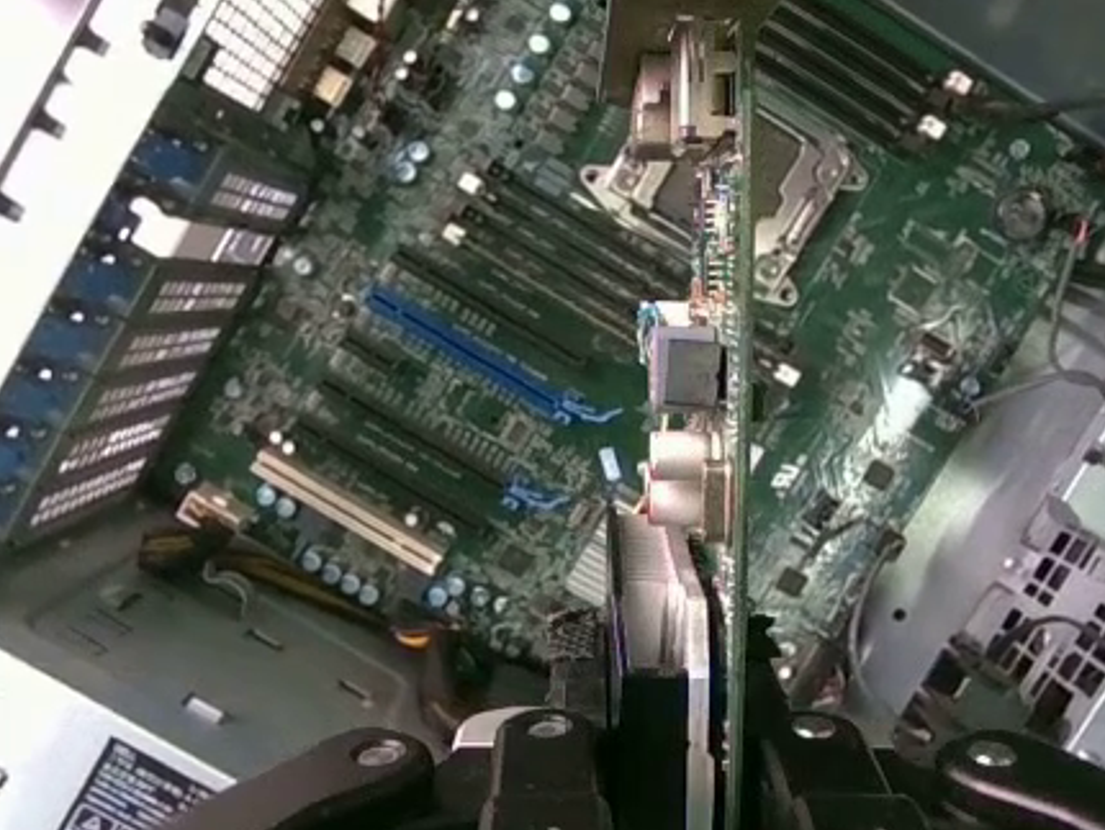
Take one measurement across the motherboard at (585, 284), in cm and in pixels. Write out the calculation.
Actual size ≈ 29.9 cm
Opposite edges: (303, 130), (932, 474)
Size in pixels = sqrt((932 - 303)^2 + (474 - 130)^2) = 717 px
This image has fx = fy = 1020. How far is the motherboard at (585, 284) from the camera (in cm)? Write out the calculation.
Distance = focal length * actual size / size in pixels = 1020 * 29.9 / 717 = 42.5 cm
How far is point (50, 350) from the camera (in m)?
0.298
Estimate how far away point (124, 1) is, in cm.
42.7
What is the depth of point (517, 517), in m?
0.426
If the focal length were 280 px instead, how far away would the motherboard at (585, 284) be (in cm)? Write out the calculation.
Distance = focal length * actual size / size in pixels = 280 * 29.9 / 717 = 11.7 cm
